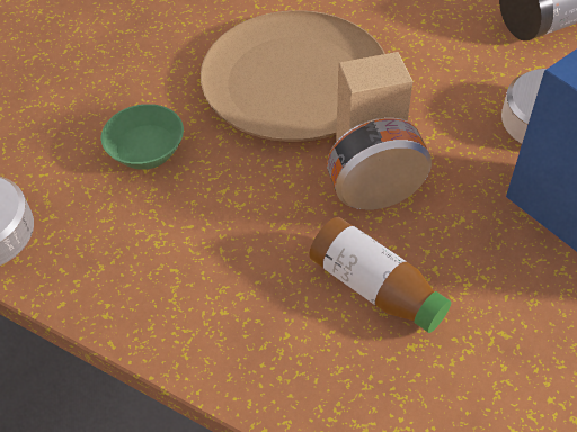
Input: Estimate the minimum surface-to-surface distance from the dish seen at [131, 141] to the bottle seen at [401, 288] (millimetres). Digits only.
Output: 169
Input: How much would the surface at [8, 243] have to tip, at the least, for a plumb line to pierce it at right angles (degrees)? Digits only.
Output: 89
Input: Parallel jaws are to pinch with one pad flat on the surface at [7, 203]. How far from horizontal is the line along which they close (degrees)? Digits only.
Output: 90
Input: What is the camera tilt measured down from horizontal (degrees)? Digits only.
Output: 52
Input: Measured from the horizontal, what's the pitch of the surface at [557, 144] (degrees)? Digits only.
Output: 90
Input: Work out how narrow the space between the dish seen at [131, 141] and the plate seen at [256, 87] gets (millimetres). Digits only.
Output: 35
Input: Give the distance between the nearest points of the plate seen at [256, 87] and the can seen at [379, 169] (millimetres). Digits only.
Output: 53
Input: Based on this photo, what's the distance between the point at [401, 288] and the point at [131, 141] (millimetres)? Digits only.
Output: 307
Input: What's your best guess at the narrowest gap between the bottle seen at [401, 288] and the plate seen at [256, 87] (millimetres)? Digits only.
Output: 107
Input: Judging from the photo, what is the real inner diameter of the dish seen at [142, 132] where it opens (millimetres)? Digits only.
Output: 73
